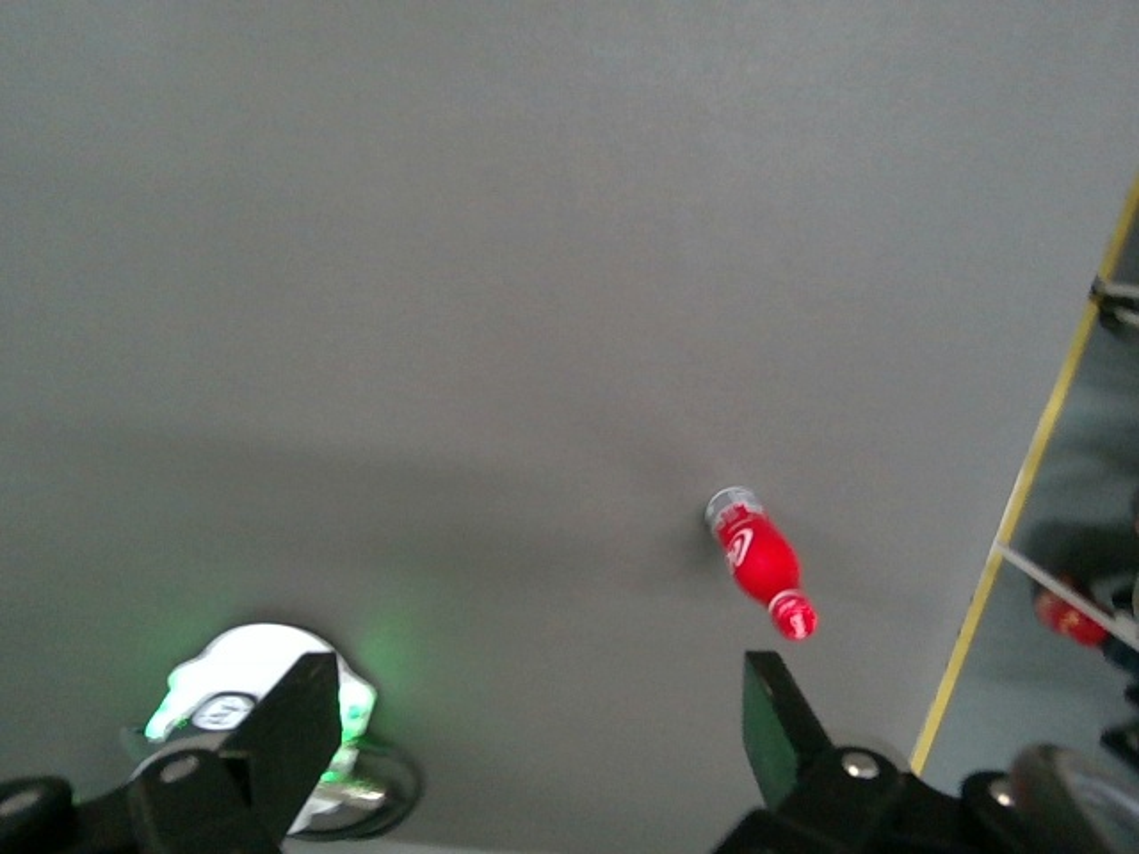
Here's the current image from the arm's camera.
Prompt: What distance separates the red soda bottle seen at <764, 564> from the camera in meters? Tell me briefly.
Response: About 0.502 metres.

